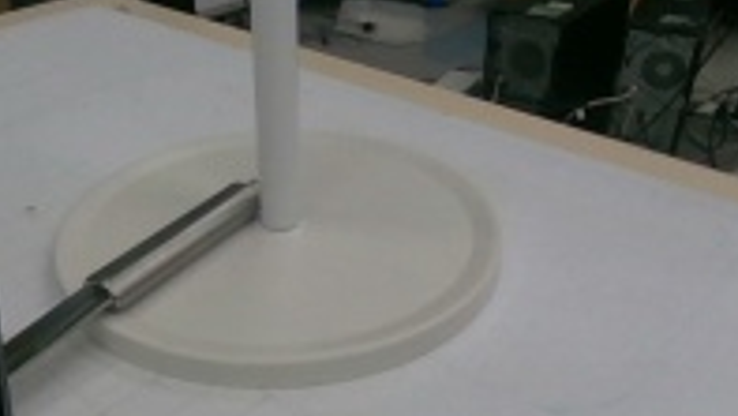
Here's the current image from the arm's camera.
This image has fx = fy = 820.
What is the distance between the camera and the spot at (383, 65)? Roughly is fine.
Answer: 258 cm
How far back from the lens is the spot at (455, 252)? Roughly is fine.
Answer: 37 cm
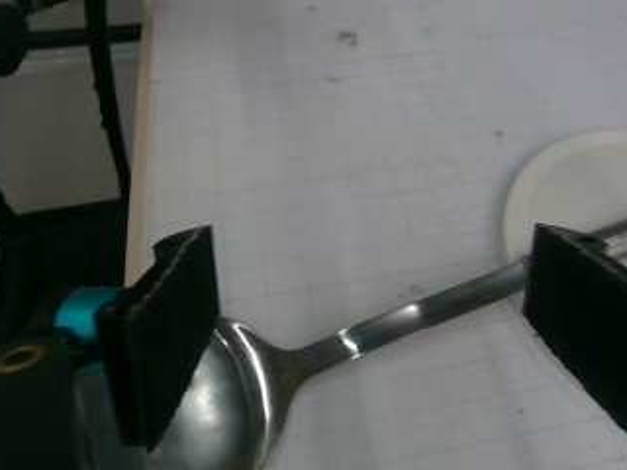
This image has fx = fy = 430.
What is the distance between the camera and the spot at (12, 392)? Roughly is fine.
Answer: 5 cm
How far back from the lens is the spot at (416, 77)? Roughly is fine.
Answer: 34 cm
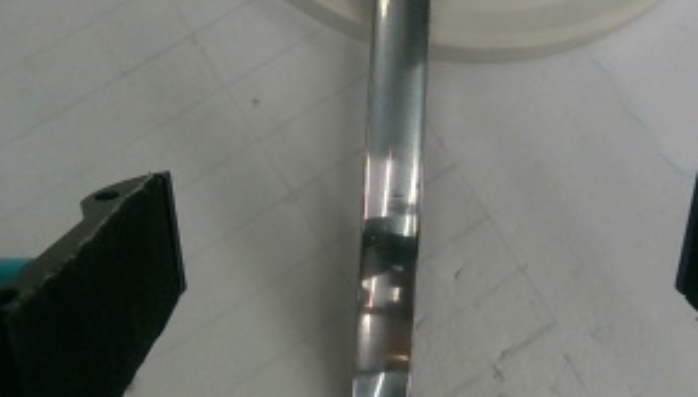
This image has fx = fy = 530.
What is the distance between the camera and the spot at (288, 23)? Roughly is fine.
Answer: 17 cm
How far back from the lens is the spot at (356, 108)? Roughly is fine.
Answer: 17 cm
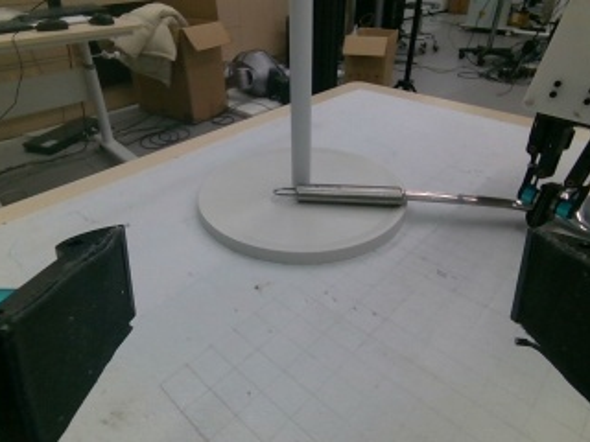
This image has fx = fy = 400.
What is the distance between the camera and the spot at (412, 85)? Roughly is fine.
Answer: 178 cm
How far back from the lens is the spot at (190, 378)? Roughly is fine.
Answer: 24 cm
